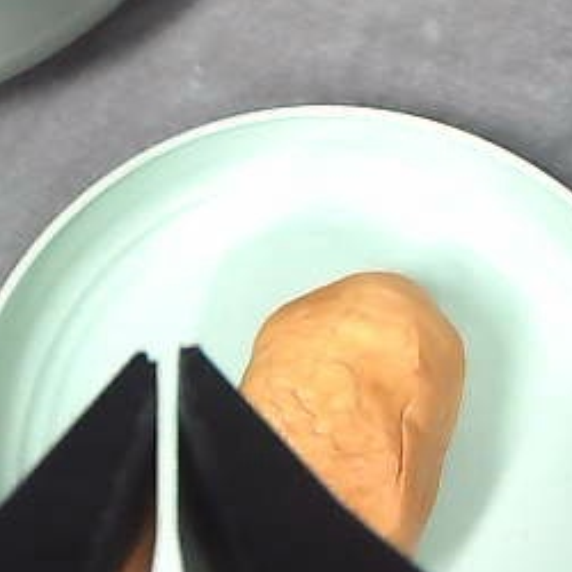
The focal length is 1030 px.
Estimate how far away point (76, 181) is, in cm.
34.6
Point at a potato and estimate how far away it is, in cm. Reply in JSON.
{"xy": [362, 392], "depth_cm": 23.9}
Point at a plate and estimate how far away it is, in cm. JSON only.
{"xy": [557, 255], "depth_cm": 28.5}
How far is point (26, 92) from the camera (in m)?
0.364
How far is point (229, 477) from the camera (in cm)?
9.2
